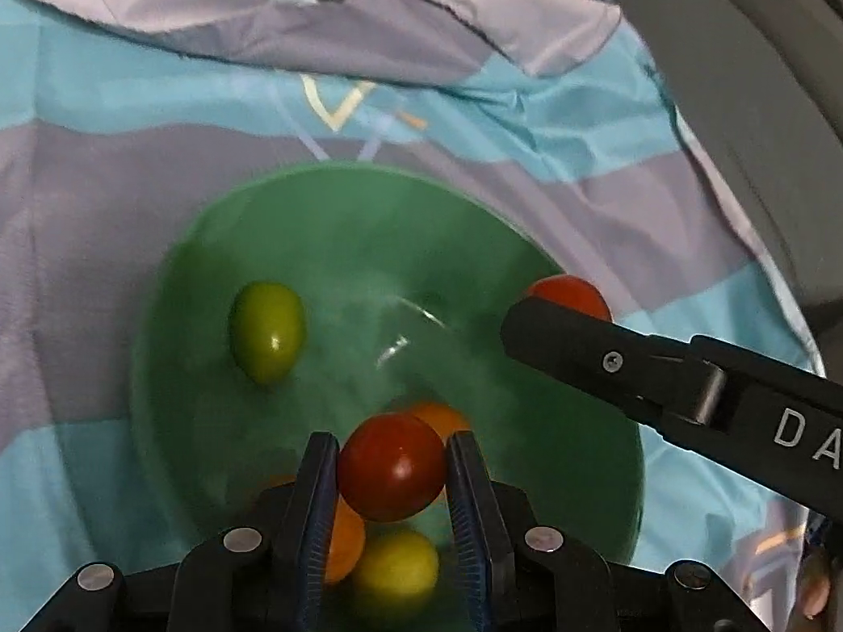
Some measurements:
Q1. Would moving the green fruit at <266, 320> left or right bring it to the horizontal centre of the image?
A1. right

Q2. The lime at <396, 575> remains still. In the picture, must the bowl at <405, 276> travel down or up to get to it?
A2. down

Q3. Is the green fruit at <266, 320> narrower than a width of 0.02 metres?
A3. no

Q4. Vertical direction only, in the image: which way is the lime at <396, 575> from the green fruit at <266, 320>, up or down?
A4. down

